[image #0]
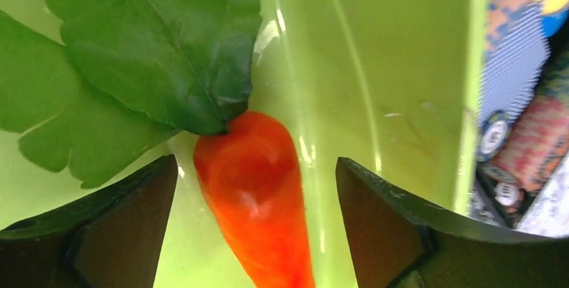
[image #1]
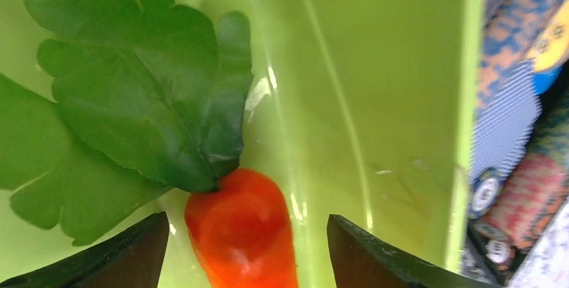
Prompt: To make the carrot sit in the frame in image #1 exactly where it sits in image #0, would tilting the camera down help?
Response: yes

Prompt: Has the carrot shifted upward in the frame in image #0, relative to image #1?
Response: yes

